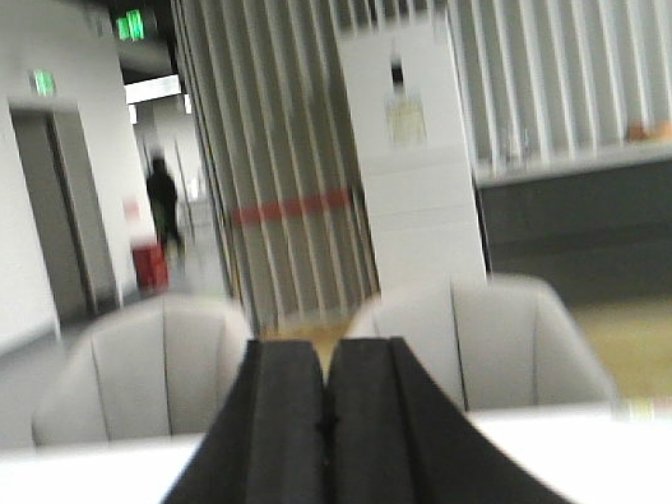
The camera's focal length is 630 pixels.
Measured from the camera, the point at 622,474 is 78 centimetres away.
The distance from the camera to the point at 26,484 is 99 centimetres.
Measured in 3D, the distance from the point at 399,490 to the point at 26,484 is 108 centimetres.
From the camera's viewpoint, the farther of the point at 514,384 and the point at 497,453 is the point at 514,384.
From the viewpoint of this photo, the point at 596,465 is 80 centimetres away.
In camera coordinates, the point at 399,490 has a depth of 9 centimetres.
Measured from the camera, the point at 223,462 is 9 centimetres away.
Between the point at 223,462 and the point at 596,465, the distance is 82 centimetres.
